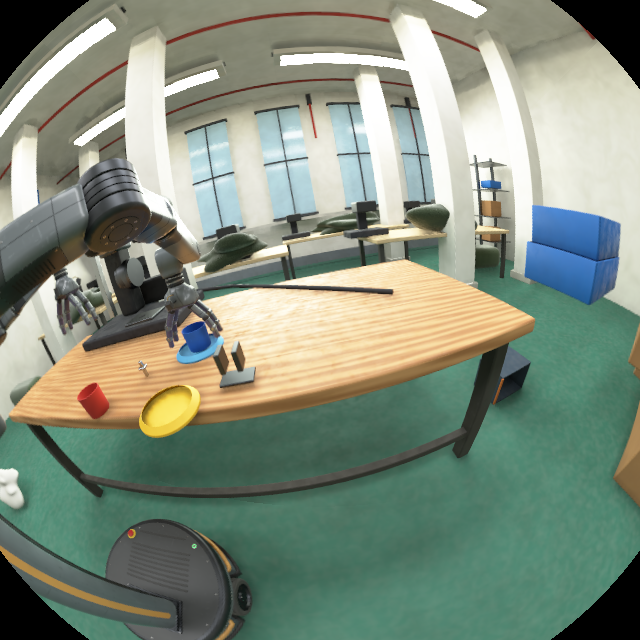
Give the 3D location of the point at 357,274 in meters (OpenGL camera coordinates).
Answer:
(0.197, 0.239, -1.222)

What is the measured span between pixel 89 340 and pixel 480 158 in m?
6.685

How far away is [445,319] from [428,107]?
2.933 metres

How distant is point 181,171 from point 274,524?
6.328 meters

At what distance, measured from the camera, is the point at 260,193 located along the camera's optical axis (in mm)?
4755

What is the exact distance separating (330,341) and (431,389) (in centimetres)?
110.0

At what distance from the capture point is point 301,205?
489.8 cm

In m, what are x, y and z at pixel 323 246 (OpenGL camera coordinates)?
(0.084, 1.755, -5.496)

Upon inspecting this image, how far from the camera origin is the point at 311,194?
4.828m

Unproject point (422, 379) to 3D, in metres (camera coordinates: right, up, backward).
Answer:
(0.708, -0.411, -1.504)

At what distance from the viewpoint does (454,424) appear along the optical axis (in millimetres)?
1104

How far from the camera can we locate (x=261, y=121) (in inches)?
154.05

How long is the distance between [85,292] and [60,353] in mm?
1092

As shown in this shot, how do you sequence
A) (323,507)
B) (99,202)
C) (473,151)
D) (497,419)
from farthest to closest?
(473,151) → (497,419) → (323,507) → (99,202)

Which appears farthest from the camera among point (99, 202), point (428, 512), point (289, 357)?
point (428, 512)

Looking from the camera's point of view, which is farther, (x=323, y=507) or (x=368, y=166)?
(x=368, y=166)

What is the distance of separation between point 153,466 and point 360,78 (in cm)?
607.7

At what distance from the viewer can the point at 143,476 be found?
0.970 meters

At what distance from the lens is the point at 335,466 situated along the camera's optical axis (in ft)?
3.421

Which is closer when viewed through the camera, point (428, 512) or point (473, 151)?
point (428, 512)

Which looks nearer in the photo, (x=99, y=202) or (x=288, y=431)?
(x=99, y=202)

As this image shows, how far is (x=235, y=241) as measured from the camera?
2349mm

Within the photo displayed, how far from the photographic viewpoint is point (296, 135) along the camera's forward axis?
419.2 centimetres
